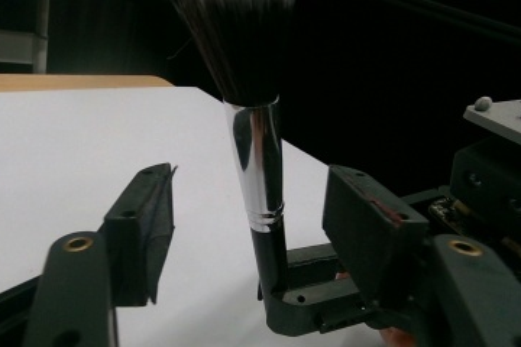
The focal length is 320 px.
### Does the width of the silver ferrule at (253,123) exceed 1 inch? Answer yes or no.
no

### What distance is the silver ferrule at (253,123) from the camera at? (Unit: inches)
3

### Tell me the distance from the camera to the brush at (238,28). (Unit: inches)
3

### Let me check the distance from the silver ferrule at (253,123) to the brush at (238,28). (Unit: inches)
1

